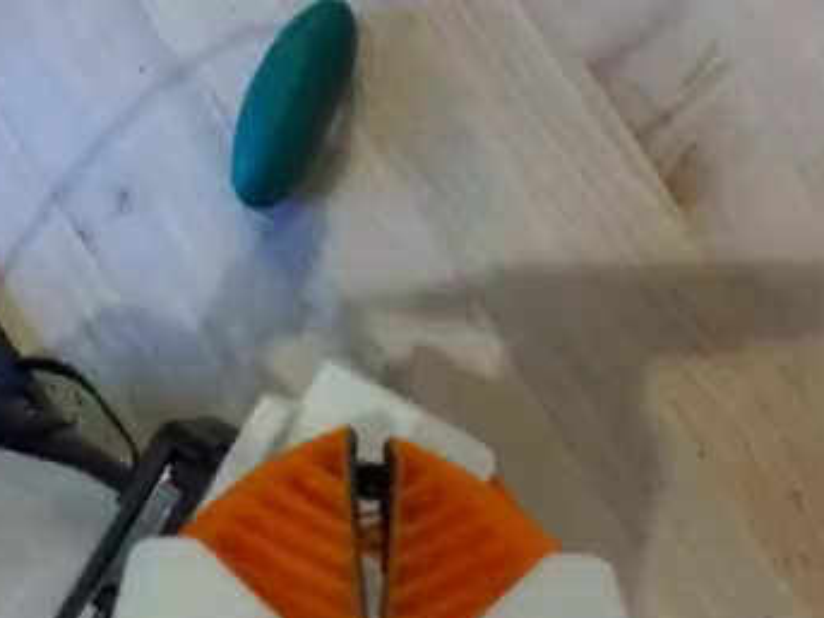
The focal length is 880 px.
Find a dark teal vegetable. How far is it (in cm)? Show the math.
Location: (299, 82)
Endpoints: (250, 84), (332, 118)
Span in pixels = √((332 − 250)² + (118 − 84)²) = 89 px
Actual span ≈ 3.7 cm
Distance = focal length × actual span / span in pixels = 880 × 3.7 / 89 = 36.6 cm
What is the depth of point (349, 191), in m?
0.391
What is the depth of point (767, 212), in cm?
36.3
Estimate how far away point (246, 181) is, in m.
0.374
